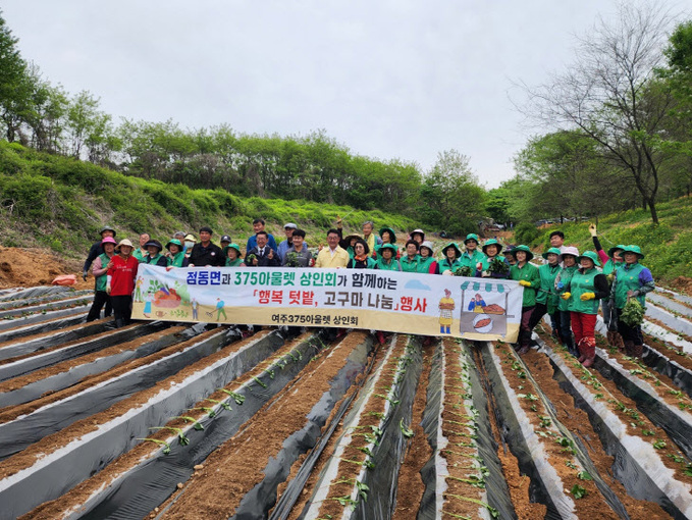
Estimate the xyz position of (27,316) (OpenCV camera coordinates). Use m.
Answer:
(-6.21, 1.10, 6.73)

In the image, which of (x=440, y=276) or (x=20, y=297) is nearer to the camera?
(x=440, y=276)

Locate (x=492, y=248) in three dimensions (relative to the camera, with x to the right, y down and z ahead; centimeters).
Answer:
(265, -21, 625)

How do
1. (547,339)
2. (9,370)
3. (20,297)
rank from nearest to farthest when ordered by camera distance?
(9,370) → (547,339) → (20,297)

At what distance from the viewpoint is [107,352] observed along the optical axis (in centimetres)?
480

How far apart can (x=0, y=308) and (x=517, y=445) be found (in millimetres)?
9629

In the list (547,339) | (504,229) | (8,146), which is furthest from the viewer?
(504,229)

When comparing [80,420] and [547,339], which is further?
[547,339]

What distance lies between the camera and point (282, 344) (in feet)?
18.8

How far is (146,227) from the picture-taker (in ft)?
52.7

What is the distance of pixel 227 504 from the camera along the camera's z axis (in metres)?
2.25

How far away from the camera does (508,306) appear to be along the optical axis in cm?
551

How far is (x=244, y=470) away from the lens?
2.55 meters

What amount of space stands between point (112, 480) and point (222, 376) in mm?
1886

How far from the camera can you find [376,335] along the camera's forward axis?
6.12m

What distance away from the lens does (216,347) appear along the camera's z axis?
17.9 feet

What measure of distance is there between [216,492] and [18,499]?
1.27m

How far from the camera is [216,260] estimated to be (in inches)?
255

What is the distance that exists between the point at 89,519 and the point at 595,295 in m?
5.83

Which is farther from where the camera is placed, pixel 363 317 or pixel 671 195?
pixel 671 195

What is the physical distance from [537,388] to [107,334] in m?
6.31

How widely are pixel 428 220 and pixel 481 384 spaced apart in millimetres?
36533

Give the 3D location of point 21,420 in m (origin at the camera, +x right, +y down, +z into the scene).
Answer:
(-2.87, 1.42, 3.07)
